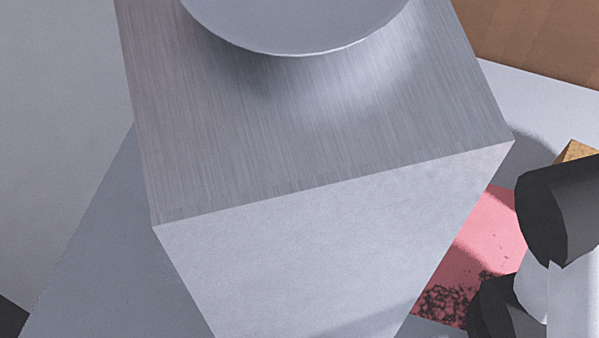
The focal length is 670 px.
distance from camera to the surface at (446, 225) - 505 millimeters
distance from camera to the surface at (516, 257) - 1018 millimeters
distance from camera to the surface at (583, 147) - 987 millimeters
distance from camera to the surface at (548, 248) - 670 millimeters
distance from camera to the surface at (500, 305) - 840 millimeters
